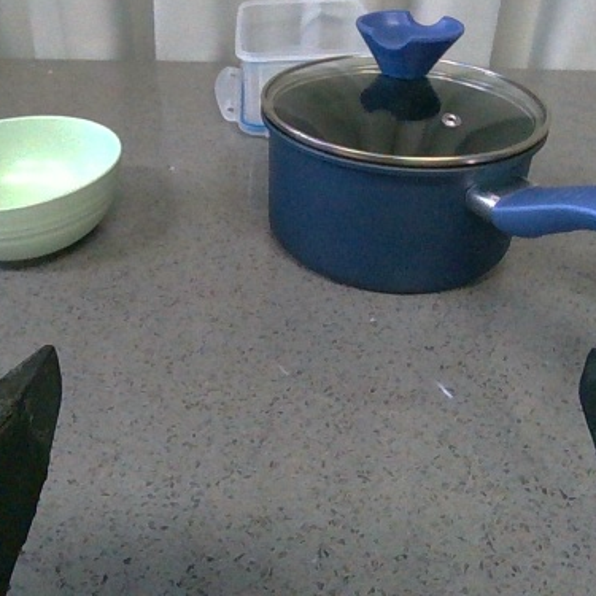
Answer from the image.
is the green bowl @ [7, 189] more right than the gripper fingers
No
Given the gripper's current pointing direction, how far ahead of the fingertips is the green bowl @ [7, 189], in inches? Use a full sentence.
In the pointing direction, the distance still to close between the jaws and the green bowl @ [7, 189] is 12.5 in.
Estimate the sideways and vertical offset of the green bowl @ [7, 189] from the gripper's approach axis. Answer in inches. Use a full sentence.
Move the gripper 7.2 in to the left and 5.2 in down.
